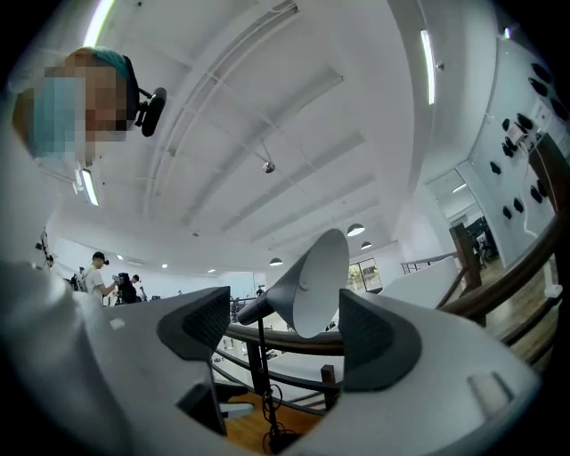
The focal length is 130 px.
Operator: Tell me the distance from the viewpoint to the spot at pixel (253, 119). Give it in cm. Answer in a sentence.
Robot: The z-distance from the camera to the spot at pixel (253, 119) is 213.7 cm.
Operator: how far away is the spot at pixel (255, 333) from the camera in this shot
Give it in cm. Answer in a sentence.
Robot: The depth of the spot at pixel (255, 333) is 57.7 cm.
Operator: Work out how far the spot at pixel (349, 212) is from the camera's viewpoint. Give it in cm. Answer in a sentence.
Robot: In this image, the depth of the spot at pixel (349, 212) is roughly 522.7 cm.
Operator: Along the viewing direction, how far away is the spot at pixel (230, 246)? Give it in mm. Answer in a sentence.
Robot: The camera sees the spot at pixel (230, 246) at a depth of 5897 mm.
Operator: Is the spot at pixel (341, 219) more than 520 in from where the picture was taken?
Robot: No.
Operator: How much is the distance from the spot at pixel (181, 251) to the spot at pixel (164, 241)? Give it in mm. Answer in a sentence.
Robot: The real-world distance between the spot at pixel (181, 251) and the spot at pixel (164, 241) is approximately 797 mm.
